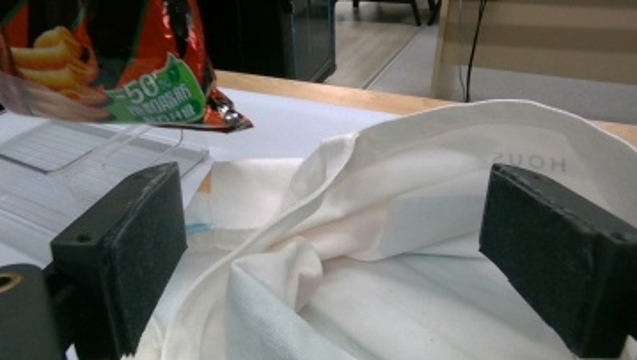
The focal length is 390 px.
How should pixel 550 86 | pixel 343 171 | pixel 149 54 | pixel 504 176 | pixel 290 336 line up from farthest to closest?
pixel 550 86 > pixel 343 171 > pixel 149 54 > pixel 290 336 > pixel 504 176

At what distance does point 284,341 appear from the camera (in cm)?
15.4

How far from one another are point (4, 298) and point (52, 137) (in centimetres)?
51.8

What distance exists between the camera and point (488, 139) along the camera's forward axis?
0.226m

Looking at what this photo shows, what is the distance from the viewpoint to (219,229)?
224mm

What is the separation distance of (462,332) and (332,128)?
27.4 centimetres

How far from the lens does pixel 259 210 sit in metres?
0.255

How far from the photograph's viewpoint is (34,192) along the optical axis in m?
0.380

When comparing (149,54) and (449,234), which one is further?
(449,234)

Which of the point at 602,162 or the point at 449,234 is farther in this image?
the point at 449,234

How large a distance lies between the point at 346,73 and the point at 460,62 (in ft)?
3.014

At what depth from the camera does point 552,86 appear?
2.071m

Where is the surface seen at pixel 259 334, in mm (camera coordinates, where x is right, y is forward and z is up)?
(-24, 160, -64)

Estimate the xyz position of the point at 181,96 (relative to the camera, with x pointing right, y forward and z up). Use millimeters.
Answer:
(-76, 213, 47)

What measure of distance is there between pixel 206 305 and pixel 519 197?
17.8cm

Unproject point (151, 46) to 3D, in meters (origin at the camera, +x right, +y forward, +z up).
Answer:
(-0.088, 0.199, 0.070)

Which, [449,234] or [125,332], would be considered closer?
[125,332]

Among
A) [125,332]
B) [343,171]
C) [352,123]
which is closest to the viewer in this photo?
[125,332]

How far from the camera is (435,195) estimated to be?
0.813 ft

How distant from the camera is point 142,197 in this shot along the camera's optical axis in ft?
0.259

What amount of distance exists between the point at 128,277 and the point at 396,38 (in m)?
3.002

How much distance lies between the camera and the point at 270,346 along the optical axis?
0.510 ft

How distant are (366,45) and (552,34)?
1.555m
